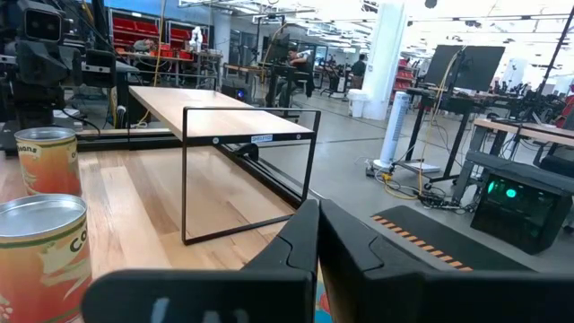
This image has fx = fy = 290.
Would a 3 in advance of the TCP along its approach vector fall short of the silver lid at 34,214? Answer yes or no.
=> Yes
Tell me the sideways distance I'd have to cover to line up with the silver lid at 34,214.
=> 22.2 cm to the left
